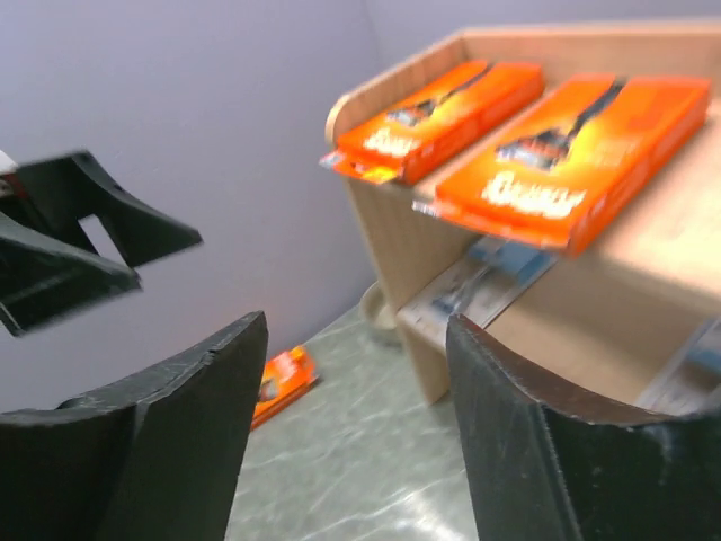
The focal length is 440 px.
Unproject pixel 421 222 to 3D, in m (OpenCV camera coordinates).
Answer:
(0.063, -0.054, 0.526)

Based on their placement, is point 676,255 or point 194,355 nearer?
point 194,355

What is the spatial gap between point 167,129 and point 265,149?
0.494 ft

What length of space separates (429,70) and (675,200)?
0.930 feet

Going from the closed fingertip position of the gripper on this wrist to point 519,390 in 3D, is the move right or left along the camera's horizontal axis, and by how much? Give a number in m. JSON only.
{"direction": "right", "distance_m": 0.033}

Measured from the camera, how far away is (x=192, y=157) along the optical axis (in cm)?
66.2

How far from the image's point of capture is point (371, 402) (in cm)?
73.1

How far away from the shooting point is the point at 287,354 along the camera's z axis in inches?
33.08

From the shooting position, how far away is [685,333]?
424 millimetres

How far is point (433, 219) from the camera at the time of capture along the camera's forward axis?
537 millimetres

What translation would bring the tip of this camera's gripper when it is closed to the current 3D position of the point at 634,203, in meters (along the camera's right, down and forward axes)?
(0.166, -0.057, 0.116)

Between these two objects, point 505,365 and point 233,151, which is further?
point 233,151

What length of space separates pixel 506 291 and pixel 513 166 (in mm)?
260

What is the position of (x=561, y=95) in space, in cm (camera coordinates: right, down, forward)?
(15.4, -13.8, 35.1)

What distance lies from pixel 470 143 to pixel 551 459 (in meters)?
0.351

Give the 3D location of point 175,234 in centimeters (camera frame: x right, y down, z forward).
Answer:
(-15.2, -2.6, 34.7)

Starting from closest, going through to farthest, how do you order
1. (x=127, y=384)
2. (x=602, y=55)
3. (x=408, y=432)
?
(x=127, y=384) < (x=602, y=55) < (x=408, y=432)

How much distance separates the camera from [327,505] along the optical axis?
0.622 metres

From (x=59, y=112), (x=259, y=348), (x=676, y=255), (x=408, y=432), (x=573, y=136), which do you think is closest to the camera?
(x=259, y=348)

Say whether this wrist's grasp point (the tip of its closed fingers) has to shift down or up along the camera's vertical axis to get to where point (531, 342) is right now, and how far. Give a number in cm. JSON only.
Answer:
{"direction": "down", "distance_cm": 6.0}

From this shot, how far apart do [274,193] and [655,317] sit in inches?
22.78

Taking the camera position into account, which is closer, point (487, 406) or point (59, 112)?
point (487, 406)

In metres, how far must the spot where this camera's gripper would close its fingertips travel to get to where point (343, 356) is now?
0.695

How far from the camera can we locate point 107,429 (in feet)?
0.203

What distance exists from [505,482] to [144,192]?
2.234 ft

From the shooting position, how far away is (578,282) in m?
0.512

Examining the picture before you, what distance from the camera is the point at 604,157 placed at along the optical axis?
0.271 metres
